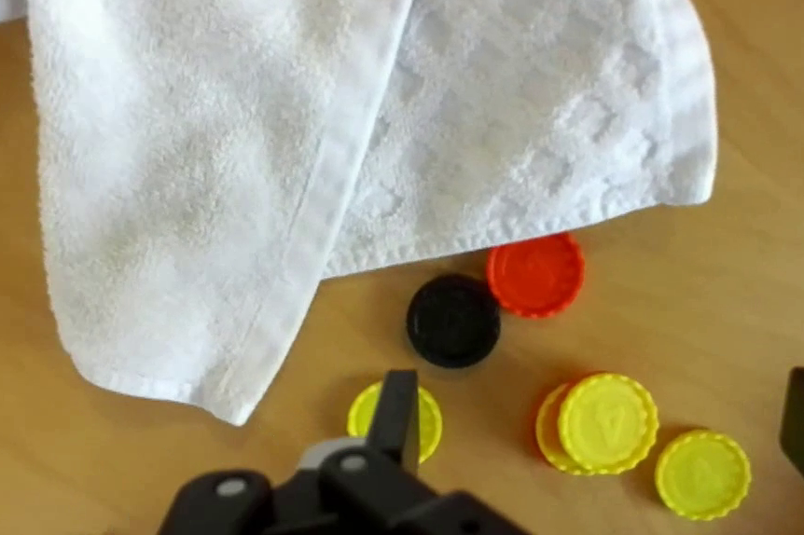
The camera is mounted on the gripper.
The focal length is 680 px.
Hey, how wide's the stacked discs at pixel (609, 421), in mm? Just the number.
39
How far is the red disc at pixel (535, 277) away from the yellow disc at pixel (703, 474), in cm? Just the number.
9
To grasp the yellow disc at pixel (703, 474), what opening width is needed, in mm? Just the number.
33
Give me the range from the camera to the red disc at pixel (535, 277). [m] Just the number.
0.22
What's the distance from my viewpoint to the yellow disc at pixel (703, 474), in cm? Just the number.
23
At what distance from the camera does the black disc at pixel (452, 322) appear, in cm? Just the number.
23
